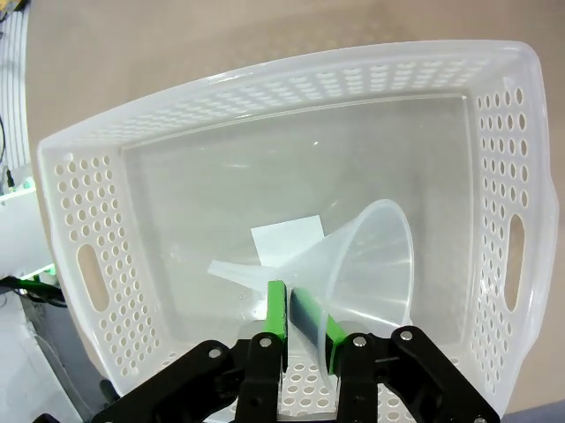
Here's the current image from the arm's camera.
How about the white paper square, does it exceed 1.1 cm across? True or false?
True
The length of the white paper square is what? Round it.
I'd guess 5 cm.
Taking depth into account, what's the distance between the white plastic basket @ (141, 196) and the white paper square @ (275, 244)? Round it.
About 12 cm, straight-line.
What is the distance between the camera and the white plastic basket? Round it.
The white plastic basket sits about 25 cm away.
